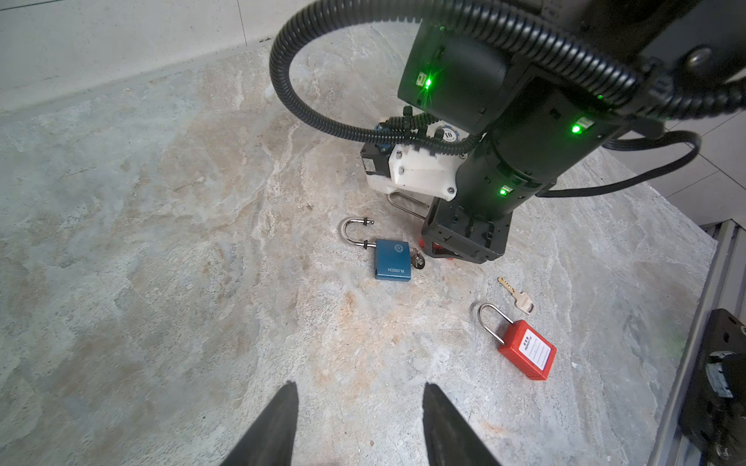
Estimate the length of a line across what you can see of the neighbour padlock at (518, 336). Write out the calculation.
Actual size ≈ 4.2 cm
Opposite edges: (503, 354), (528, 325)
Size in pixels = √((528 - 503)² + (354 - 325)²) = 38 px
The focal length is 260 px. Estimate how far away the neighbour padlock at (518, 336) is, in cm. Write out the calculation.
Distance from the camera = focal length × actual size / size in pixels = 260 × 4.2 / 38 = 28.7 cm
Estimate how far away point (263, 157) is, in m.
0.336
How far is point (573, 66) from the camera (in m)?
0.108
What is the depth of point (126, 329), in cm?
23.5
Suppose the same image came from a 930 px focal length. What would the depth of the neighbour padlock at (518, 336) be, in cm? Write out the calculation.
Distance from the camera = focal length × actual size / size in pixels = 930 × 4.2 / 38 = 102.8 cm
